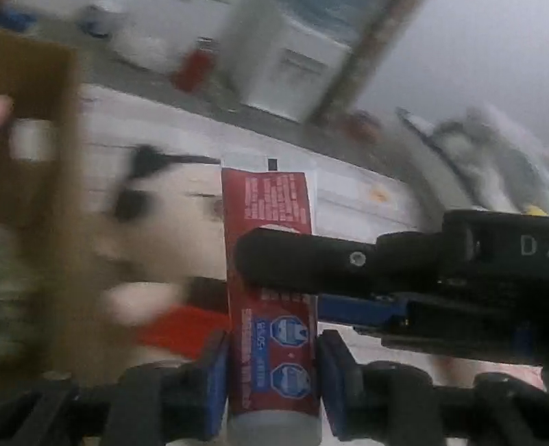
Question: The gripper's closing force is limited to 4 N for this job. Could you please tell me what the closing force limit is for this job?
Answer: The closing force is limited to 4 N.

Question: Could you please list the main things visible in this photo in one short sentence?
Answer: There is a black robotic gripper, a red tube with a white end, a cardboard box, and some blurry items on a white surface.

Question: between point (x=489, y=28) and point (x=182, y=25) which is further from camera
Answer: Point (x=489, y=28).

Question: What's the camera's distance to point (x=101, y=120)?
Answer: ~0.56 m.

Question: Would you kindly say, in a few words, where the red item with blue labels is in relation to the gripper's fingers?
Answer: Between the gripper's fingers

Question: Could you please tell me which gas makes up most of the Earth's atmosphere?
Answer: Nitrogen makes up most of the Earth's atmosphere.

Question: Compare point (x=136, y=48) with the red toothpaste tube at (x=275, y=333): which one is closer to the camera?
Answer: The red toothpaste tube at (x=275, y=333).

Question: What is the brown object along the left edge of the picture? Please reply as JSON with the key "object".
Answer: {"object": "cardboard box"}

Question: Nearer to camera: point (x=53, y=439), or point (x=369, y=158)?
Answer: Point (x=53, y=439).

